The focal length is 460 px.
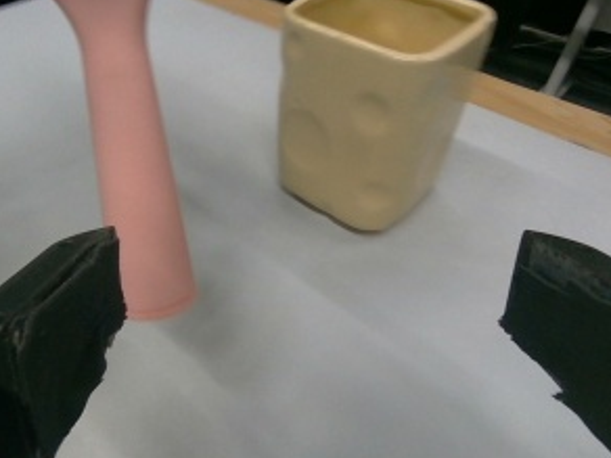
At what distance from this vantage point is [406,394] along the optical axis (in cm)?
20.5

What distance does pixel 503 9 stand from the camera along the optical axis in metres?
1.576

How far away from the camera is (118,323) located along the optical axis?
0.086 metres

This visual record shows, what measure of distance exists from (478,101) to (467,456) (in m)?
0.318

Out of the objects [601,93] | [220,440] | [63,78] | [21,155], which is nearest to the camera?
[220,440]

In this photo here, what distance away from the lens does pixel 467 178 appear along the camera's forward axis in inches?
12.28

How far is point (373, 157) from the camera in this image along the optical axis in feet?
0.730

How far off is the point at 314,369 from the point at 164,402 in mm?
69

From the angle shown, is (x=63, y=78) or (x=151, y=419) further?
(x=63, y=78)

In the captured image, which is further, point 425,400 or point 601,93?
point 601,93

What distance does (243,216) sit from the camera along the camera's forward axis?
0.273 meters

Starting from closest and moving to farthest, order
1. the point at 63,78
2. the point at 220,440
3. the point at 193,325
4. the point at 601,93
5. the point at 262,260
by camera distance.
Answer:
1. the point at 220,440
2. the point at 193,325
3. the point at 262,260
4. the point at 63,78
5. the point at 601,93

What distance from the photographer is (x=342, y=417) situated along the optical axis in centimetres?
19.6

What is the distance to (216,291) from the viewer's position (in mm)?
235

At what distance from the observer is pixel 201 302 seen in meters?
0.229

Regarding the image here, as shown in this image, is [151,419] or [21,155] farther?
[21,155]

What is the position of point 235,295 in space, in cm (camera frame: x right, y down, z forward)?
(-3.7, 3.5, 23.4)

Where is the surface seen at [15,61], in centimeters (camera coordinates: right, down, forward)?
(-26.1, -15.1, 38.6)

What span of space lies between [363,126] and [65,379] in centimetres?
17.4

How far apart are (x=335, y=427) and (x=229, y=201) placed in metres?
0.146

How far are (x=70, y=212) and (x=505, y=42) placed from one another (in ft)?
5.523

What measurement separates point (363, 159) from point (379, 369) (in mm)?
99

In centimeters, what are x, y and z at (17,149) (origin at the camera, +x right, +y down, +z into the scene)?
(-20.3, -5.6, 30.4)
